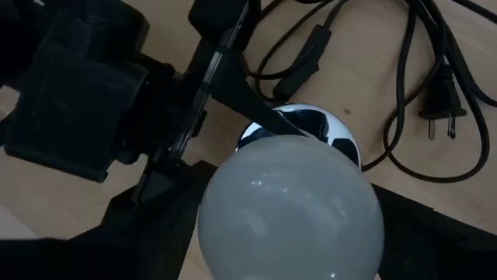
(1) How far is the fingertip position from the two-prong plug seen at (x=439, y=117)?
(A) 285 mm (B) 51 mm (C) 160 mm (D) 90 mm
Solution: (C)
